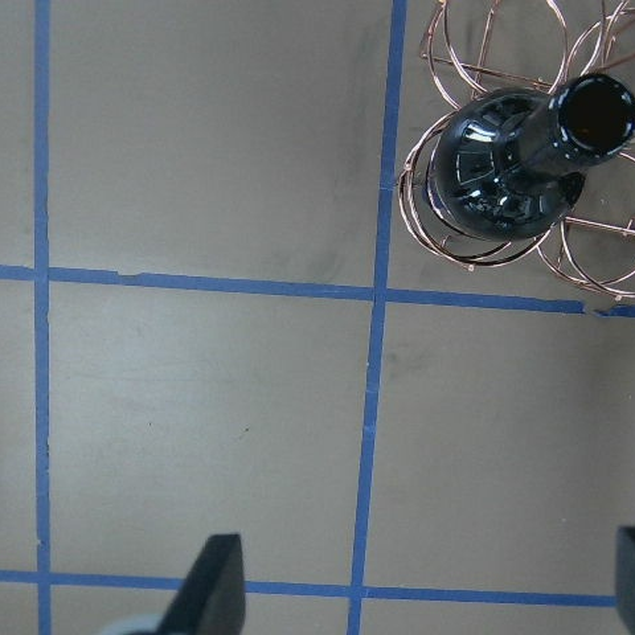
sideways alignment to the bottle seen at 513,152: right: 42 mm
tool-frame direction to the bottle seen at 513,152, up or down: up
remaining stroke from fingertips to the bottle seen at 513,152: 98 mm
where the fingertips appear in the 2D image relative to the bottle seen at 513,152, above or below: below
